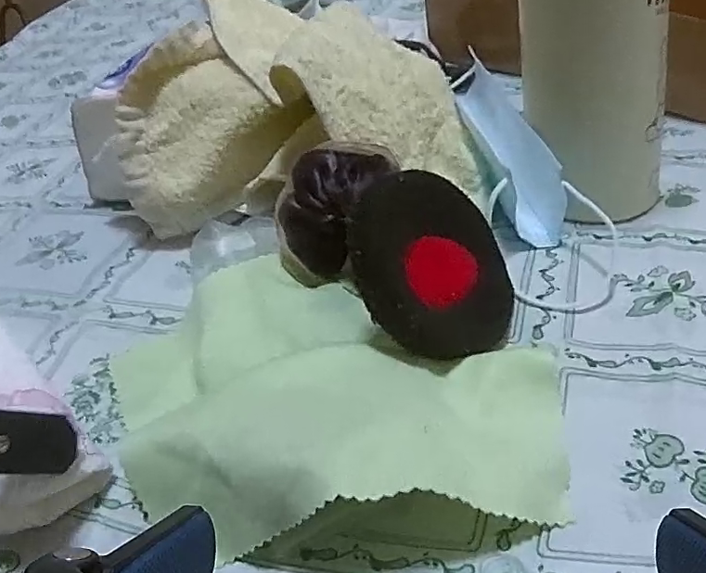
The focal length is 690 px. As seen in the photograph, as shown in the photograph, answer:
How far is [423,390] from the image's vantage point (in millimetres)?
202

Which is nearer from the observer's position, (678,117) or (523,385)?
(523,385)

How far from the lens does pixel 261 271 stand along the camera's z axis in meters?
0.270

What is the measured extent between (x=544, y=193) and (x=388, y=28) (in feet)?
1.153

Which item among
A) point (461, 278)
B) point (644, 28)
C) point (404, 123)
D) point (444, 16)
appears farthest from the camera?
point (444, 16)

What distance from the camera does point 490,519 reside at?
0.622ft

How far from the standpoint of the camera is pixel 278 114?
32.6 cm

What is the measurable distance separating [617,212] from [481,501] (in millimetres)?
185

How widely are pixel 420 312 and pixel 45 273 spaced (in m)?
0.212

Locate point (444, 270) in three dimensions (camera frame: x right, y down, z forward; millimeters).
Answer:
(30, -6, 230)

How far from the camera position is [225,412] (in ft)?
0.663

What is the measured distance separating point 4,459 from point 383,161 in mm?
169

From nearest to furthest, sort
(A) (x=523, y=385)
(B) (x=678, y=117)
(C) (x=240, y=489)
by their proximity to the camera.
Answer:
1. (C) (x=240, y=489)
2. (A) (x=523, y=385)
3. (B) (x=678, y=117)

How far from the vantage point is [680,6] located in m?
0.532

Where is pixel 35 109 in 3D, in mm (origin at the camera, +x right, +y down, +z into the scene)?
(-279, -157, 549)

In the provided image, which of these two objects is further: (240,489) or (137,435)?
(137,435)

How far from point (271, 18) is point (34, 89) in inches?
13.73

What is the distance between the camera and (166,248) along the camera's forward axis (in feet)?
1.106

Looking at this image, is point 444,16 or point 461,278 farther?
point 444,16

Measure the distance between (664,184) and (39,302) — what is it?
12.42 inches

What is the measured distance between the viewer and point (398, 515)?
7.71 inches

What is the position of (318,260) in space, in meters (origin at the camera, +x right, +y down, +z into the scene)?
(-0.013, -0.010, 0.265)

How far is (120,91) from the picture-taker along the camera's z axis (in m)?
0.321
